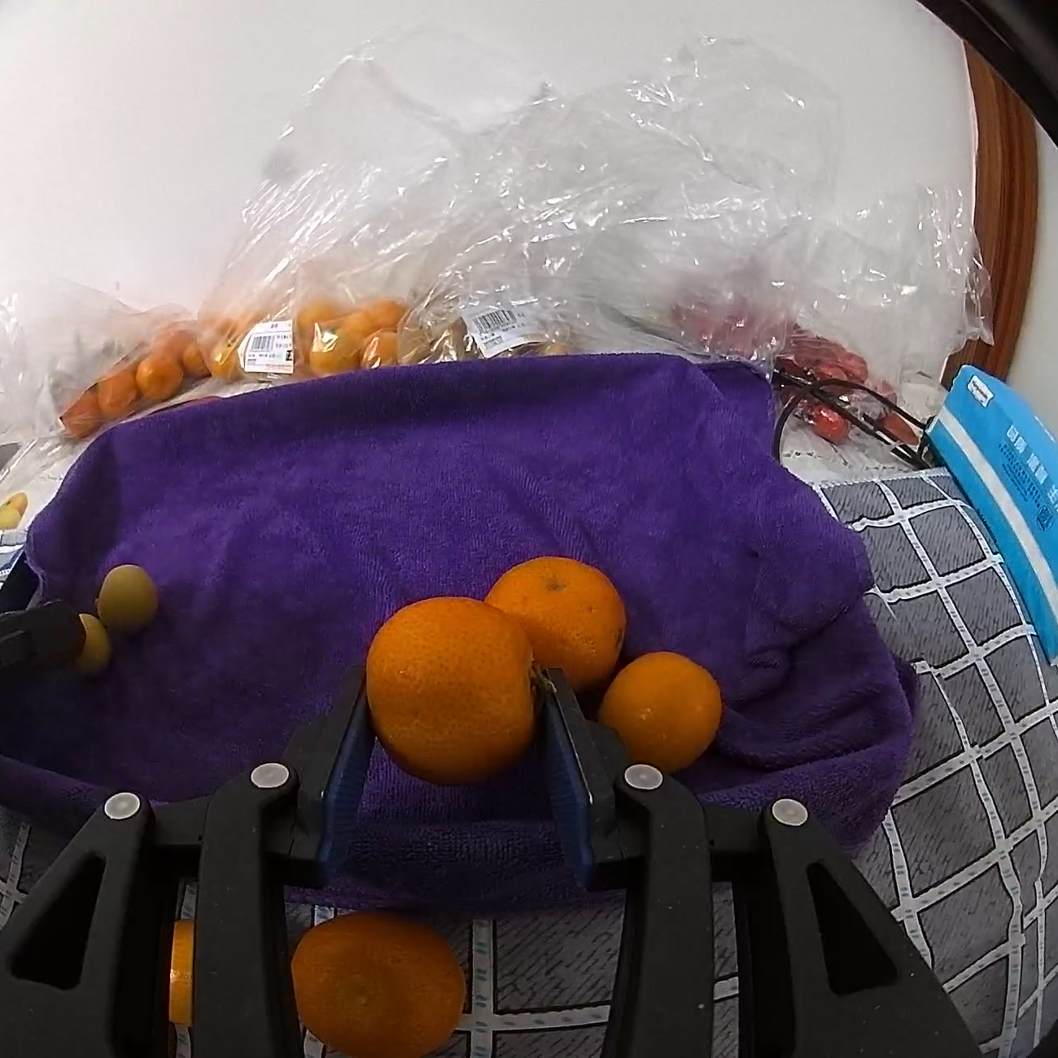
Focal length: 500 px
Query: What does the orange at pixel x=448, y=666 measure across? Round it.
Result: The breadth of the orange at pixel x=448, y=666 is about 3 cm.
